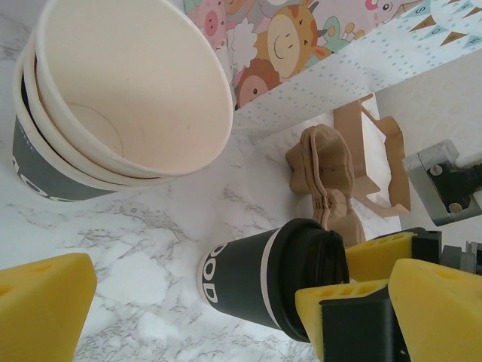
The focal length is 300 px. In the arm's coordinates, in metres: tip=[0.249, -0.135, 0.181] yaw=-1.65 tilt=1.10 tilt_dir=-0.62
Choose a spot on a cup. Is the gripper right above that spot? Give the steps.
Cup: pixel (134, 90)
Spot straight below the gripper: (75, 277)
Gap right in the image ≈ -0.011 m (as if seen from straight overhead; perspective puts the point's pixel right of the landing spot)
Gap up in the image ≈ 0.110 m
Image right, in the arm's axes = (cos(yaw), sin(yaw)) = (cos(-1.65), sin(-1.65)) = (-0.079, -0.997)
Image up, in the arm's axes = (-sin(yaw), cos(yaw)) = (0.997, -0.079)
Move = gap right × image right + gap up × image up = -0.011 × (-0.079, -0.997) + 0.110 × (0.997, -0.079) = (0.111, 0.002) m
New position = tip + move = (0.249, -0.135) + (0.111, 0.002) = (0.360, -0.133) m
Length of the move = √(0.111² + 0.002²) = 0.111 m
Lined up (within 0.02 m)? 0.111 ≥ 0.02, so no
